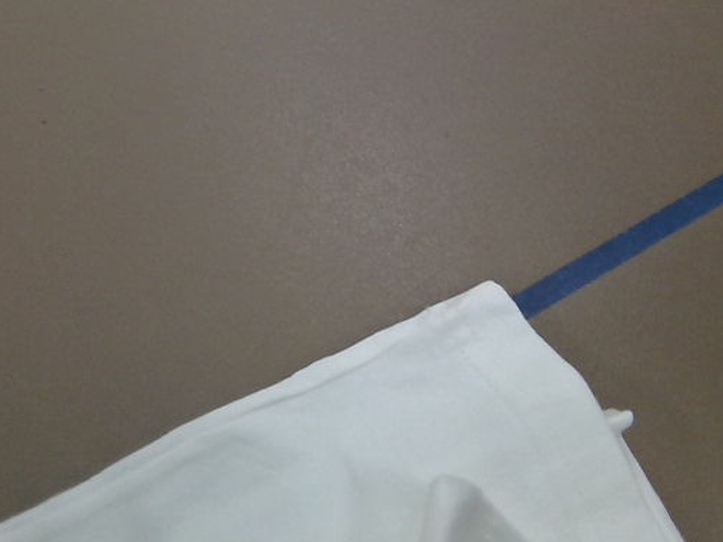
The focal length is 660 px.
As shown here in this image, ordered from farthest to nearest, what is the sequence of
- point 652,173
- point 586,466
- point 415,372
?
point 652,173 > point 415,372 > point 586,466

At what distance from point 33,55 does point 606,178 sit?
267 millimetres

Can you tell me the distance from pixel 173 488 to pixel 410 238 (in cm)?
11.7

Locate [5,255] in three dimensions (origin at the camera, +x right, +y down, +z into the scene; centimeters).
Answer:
(-13.9, -0.6, 26.0)

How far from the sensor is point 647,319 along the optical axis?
0.709ft

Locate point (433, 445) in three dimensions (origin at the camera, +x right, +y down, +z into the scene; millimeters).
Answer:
(22, 53, 199)

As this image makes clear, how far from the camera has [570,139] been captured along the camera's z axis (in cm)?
25.7

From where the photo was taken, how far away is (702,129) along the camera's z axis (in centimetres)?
25.3

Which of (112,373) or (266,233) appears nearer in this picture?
(112,373)

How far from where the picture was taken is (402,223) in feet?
0.807

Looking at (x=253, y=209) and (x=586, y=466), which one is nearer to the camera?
(x=586, y=466)

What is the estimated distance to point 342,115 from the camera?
0.906 ft

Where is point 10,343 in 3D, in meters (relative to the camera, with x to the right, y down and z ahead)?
(-0.126, 0.026, 0.239)

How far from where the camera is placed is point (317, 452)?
0.203 metres

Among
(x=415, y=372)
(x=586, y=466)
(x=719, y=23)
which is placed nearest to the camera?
(x=586, y=466)

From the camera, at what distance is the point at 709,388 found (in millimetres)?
203

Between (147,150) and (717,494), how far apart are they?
0.242 meters

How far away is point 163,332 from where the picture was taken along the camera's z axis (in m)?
0.234

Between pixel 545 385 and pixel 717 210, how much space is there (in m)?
0.095

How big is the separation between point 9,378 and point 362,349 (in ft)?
0.409

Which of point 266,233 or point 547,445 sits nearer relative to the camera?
point 547,445

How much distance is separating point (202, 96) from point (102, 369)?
0.128m

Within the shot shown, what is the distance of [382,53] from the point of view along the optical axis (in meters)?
0.291
